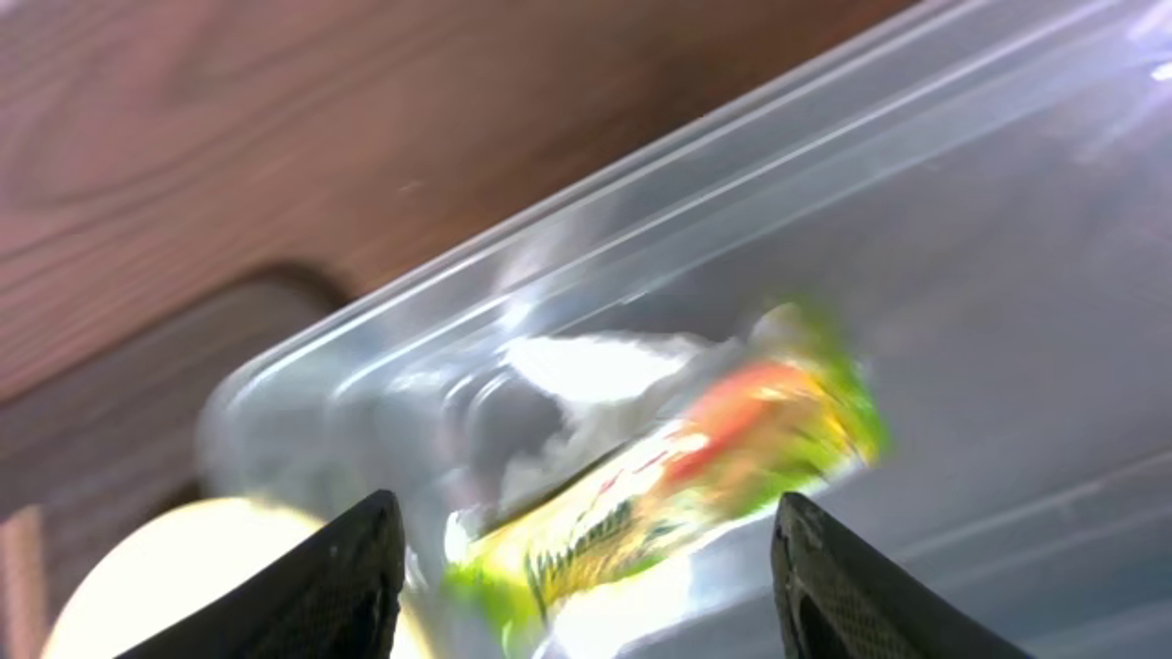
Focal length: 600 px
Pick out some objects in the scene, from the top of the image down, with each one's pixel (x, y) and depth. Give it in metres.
- clear plastic bin: [980, 193], 0.203 m
- pale yellow round object: [193, 555], 0.261 m

